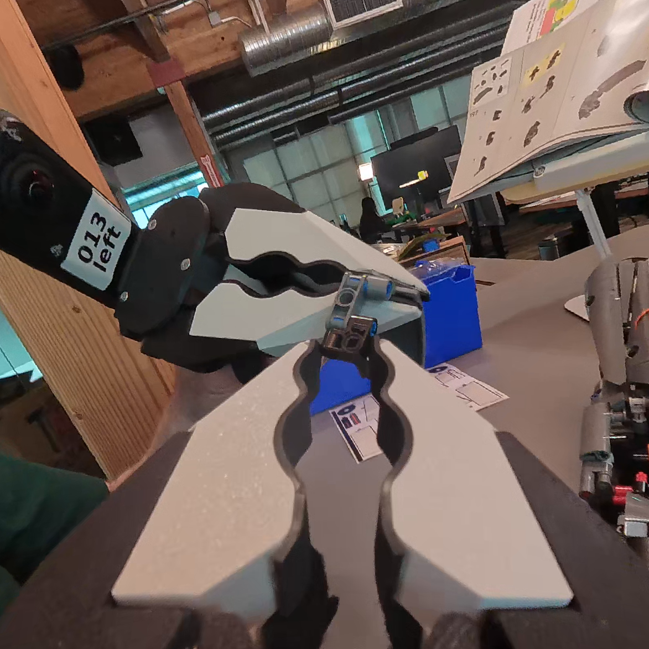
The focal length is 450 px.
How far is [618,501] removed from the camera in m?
0.21

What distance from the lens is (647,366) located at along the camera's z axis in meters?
0.26

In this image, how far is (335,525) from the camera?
1.070 ft

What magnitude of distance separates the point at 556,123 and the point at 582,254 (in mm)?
407

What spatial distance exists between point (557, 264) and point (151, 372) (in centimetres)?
71.2

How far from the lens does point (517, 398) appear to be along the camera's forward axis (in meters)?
0.41

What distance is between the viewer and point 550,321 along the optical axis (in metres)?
0.56

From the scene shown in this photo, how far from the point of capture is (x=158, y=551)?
6.6 cm

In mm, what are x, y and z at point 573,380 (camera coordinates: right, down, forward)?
(233, 56, 402)

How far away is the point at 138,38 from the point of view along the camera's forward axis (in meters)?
4.79

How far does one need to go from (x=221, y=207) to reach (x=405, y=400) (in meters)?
0.16

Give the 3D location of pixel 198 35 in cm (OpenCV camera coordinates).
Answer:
(-124.1, -281.6, 502.2)

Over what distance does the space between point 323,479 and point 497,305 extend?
0.45m

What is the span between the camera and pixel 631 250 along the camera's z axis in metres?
0.73

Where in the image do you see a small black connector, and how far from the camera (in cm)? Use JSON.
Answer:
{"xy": [347, 340], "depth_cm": 14.6}
